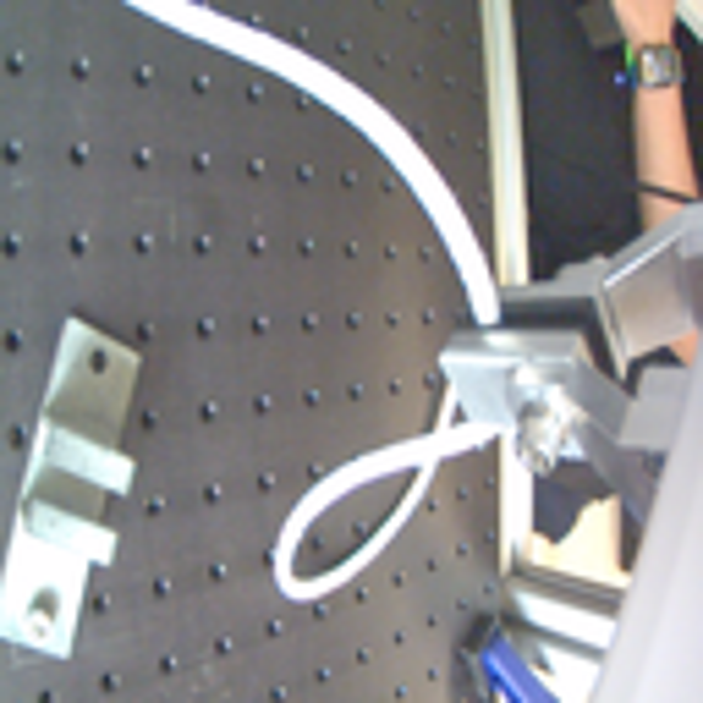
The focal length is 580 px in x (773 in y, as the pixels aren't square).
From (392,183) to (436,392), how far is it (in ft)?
0.27

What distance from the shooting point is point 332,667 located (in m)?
0.26

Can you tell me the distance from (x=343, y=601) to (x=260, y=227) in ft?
0.43

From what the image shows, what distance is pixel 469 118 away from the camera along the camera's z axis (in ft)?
1.04

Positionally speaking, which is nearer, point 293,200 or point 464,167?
point 293,200

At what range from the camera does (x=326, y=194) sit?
0.840ft

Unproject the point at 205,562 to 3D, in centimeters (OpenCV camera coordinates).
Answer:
(-5.6, 6.1, 21.9)

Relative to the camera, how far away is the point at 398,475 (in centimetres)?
28.3

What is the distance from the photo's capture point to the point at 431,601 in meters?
0.30

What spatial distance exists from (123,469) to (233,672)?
93mm

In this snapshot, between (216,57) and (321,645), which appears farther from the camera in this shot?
(321,645)

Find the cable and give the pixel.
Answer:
(431, 183)

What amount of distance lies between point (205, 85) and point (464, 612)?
0.807ft

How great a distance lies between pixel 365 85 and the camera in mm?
270

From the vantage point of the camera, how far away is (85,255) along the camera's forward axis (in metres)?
0.19

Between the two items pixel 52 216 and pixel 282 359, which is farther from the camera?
pixel 282 359

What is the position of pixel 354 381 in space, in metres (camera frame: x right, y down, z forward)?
(0.003, 0.009, 0.266)

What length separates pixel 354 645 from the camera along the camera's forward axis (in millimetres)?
266
